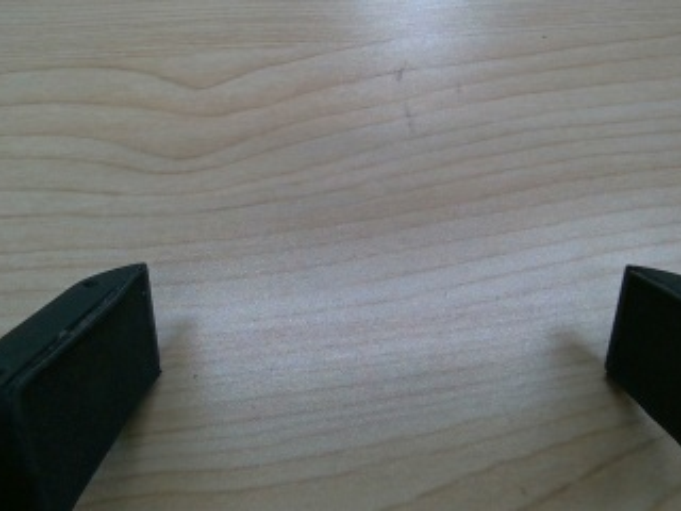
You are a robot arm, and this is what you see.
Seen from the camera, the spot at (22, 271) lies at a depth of 10.4 cm.
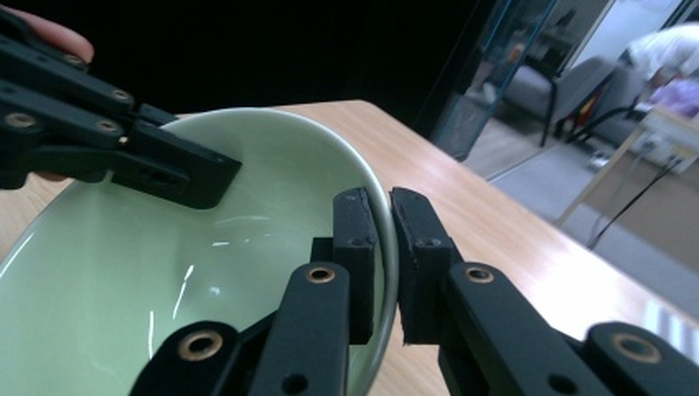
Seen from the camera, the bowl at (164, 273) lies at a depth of 14.0 cm.
